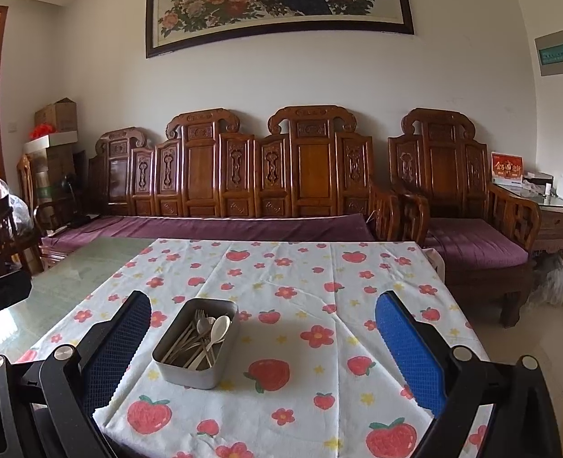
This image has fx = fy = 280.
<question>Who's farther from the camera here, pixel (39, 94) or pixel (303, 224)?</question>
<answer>pixel (39, 94)</answer>
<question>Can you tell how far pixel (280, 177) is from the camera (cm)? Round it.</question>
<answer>162 centimetres</answer>
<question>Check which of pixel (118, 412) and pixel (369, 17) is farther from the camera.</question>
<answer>pixel (369, 17)</answer>
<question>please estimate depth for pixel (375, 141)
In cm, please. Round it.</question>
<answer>156 centimetres</answer>
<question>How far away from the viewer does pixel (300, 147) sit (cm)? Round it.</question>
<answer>158 centimetres</answer>
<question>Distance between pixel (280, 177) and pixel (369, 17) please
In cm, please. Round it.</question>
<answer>117 centimetres</answer>
